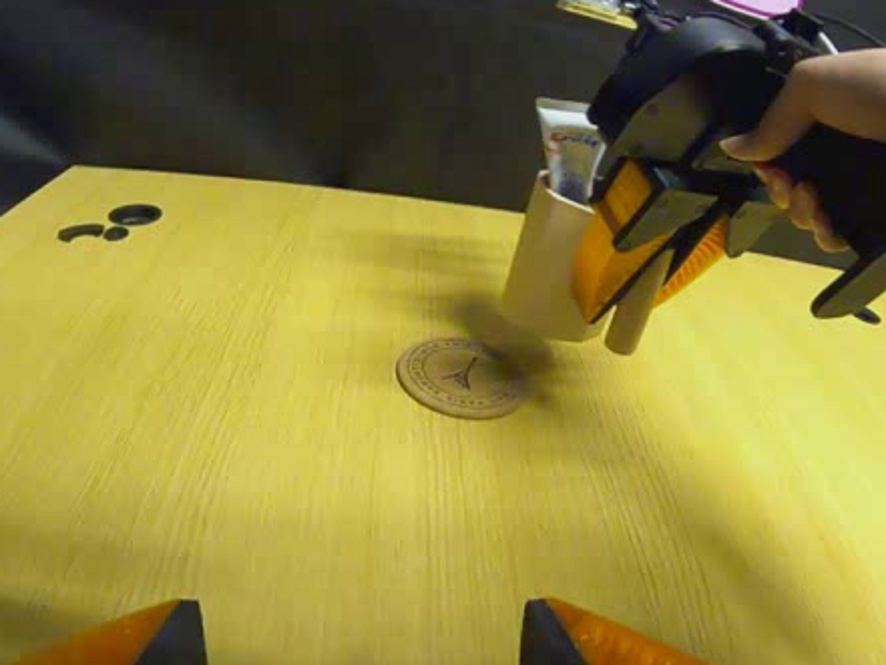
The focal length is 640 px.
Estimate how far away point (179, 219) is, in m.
0.591
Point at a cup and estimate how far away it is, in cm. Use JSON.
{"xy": [549, 266], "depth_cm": 38.7}
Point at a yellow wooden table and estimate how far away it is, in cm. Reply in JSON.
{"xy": [135, 479], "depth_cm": 30.8}
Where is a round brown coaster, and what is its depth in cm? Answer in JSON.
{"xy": [461, 376], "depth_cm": 43.0}
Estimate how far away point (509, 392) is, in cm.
42.0
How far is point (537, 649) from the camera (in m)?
0.134
